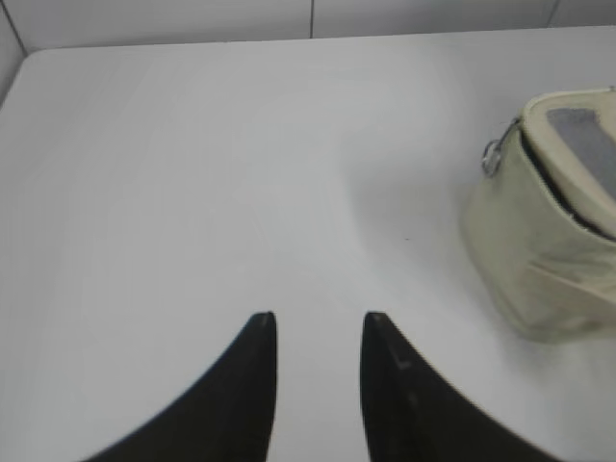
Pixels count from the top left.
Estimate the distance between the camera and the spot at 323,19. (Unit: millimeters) 674
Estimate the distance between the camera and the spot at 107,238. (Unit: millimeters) 443
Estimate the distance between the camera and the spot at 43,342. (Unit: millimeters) 379
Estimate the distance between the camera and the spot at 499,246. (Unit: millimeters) 387
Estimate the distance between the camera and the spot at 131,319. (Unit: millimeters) 394
